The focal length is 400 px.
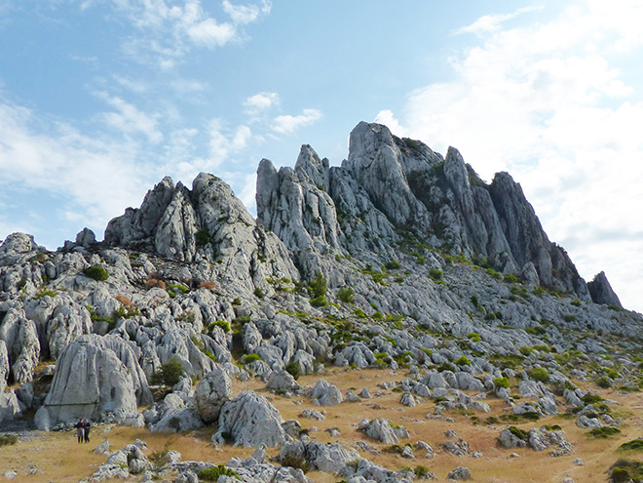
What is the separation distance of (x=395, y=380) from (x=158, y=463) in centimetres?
3597

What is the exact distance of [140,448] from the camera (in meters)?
27.1

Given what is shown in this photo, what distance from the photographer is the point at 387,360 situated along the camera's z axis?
60906 millimetres

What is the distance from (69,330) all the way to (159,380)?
11099 mm

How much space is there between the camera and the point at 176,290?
63.2 meters

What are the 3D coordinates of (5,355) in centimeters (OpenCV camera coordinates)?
(-2679, 966, 3431)

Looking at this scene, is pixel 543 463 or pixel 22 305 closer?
pixel 543 463

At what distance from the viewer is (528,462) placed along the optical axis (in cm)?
3064

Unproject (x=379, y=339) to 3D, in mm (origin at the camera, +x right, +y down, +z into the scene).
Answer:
(9618, 16164, 67188)

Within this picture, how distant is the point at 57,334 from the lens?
4122cm

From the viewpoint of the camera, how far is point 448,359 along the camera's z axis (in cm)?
6419

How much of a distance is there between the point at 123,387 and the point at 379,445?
2195 cm

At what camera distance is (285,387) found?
45844 mm

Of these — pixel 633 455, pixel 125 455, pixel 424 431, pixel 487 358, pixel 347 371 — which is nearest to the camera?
pixel 125 455

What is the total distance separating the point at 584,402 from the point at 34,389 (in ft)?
191

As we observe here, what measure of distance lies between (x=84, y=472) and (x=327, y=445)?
14790 mm

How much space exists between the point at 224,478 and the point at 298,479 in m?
4.53

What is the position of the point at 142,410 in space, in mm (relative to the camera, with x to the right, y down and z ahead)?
(-15631, 14737, 35406)

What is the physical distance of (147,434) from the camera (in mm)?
30344

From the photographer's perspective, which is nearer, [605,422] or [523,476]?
[523,476]

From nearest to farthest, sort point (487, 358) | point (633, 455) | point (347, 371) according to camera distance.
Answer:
point (633, 455), point (347, 371), point (487, 358)

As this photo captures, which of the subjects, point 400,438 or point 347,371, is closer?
point 400,438

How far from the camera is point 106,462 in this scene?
79.0 feet
